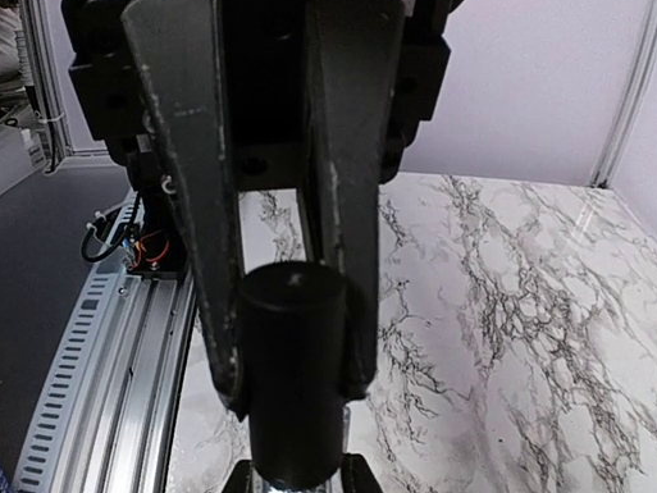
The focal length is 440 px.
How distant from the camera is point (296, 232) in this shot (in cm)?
54.4

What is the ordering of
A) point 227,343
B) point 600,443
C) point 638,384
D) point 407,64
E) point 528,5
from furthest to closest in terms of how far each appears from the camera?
point 528,5, point 638,384, point 600,443, point 407,64, point 227,343

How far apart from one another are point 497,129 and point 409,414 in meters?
0.551

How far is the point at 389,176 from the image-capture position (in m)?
0.136

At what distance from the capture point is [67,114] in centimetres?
62.6

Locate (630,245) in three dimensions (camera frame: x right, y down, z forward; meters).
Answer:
(0.482, -0.004, 0.593)

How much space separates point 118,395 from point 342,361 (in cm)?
35.6

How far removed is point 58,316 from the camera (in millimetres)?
401

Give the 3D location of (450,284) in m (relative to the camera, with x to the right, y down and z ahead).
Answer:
(0.139, 0.043, 0.490)

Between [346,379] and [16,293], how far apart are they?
0.506 metres

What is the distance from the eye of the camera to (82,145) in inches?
26.23

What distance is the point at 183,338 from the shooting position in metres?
0.401

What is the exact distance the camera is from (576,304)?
481 millimetres

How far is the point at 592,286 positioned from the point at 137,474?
0.554 metres

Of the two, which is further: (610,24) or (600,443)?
(610,24)

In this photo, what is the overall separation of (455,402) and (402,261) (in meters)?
0.191

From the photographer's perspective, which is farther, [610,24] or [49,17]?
[610,24]

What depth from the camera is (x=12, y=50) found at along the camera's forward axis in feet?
3.045

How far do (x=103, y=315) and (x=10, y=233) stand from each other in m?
0.238

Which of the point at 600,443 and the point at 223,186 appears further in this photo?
the point at 600,443

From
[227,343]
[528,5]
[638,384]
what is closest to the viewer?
[227,343]

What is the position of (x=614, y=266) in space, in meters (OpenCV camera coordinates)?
(0.411, 0.027, 0.546)

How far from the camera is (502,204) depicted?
640 millimetres
